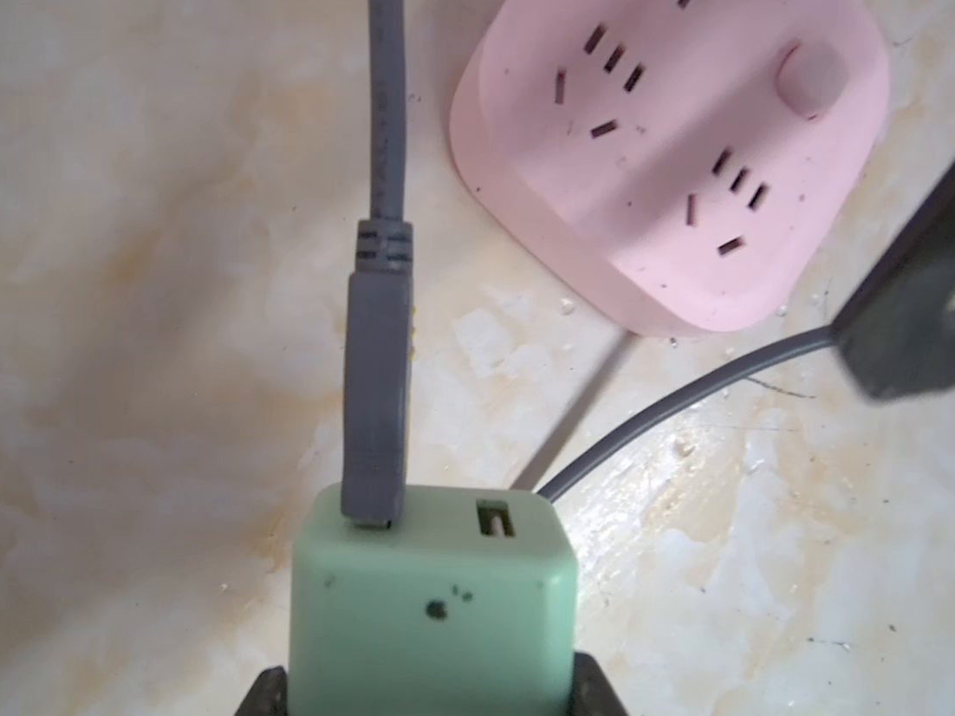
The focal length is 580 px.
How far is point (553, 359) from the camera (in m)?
0.164
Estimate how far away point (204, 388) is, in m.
0.143
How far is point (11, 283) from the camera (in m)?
0.134
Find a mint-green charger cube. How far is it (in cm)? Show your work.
Location: (432, 605)
Edge pixels: (289, 663), (571, 677)
Size in pixels = √((571 - 289)² + (677 - 663)²) = 282 px
True size ≈ 3.9 cm
Depth = focal length × true size / size in pixels = 580 × 3.9 / 282 = 8.0 cm
